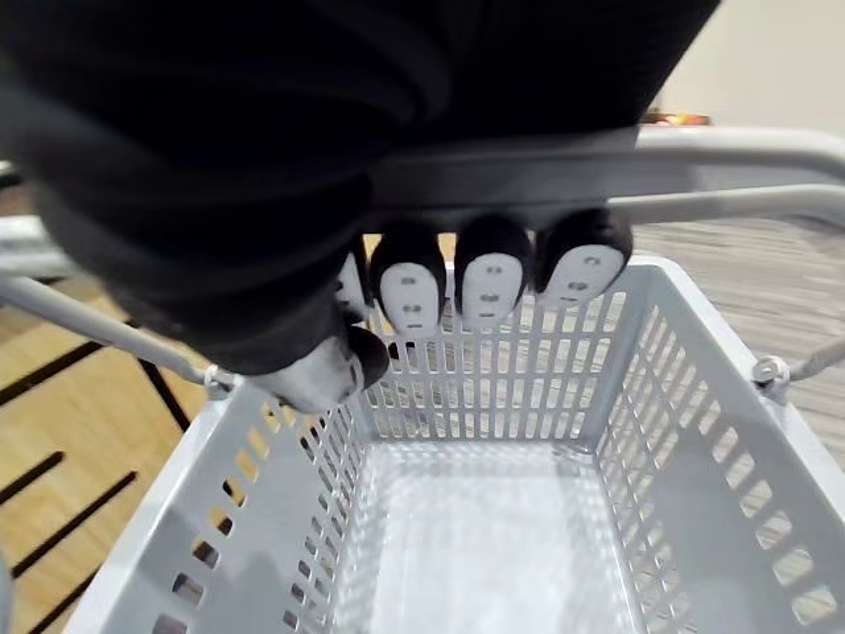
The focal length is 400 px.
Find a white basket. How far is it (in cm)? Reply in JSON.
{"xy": [585, 469], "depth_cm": 35.8}
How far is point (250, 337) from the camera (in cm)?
6.3
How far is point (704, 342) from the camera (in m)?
0.210
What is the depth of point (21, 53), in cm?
3.7
